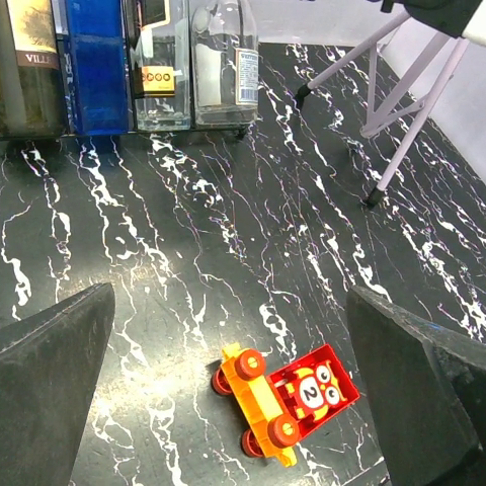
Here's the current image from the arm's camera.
Tell the distance of the fingers tips to the blue bottle at (96,43).
[1] 75.7 cm
[2] 137.4 cm
[3] 41.7 cm

[3] 41.7 cm

Tell the distance of the fingers tips to the wine bottle at (22,73).
[1] 192.2 cm
[2] 39.9 cm
[3] 87.6 cm

[2] 39.9 cm

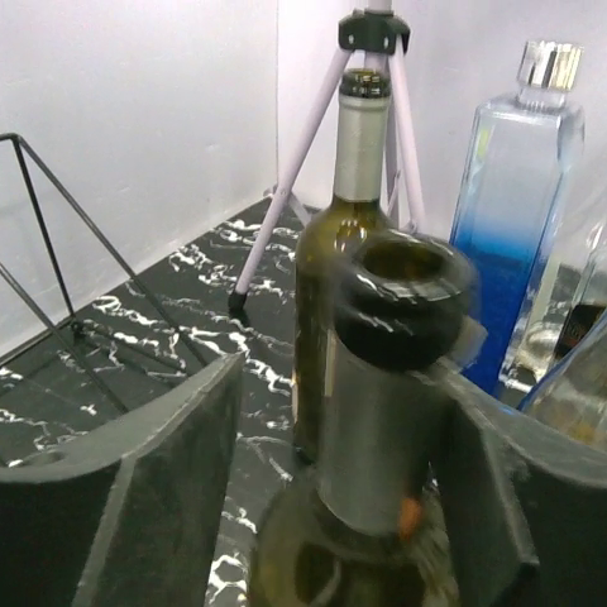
Tell the distance of the fingers tips to the dark bottle at (350,536).
[1] 2.6 cm
[2] 4.7 cm

[2] 4.7 cm

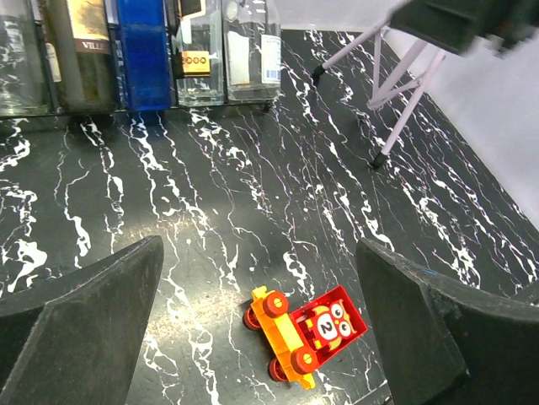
Tell the distance of the fingers tips to the blue bottle at (141,17).
[1] 75.7 cm
[2] 41.6 cm

[2] 41.6 cm

